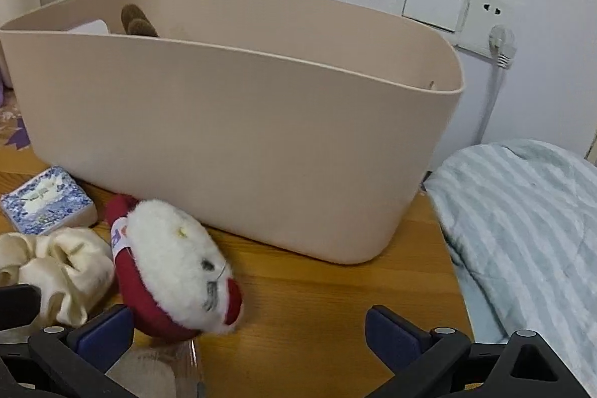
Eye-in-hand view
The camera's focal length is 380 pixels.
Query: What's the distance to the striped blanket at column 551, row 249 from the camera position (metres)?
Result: I'd estimate 0.227 metres.
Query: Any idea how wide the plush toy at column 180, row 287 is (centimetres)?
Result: The plush toy at column 180, row 287: about 4.8 centimetres.
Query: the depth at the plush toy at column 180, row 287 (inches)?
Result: Looks like 5.7 inches.
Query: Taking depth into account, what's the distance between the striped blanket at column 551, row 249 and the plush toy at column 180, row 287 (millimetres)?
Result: Approximately 275 millimetres.
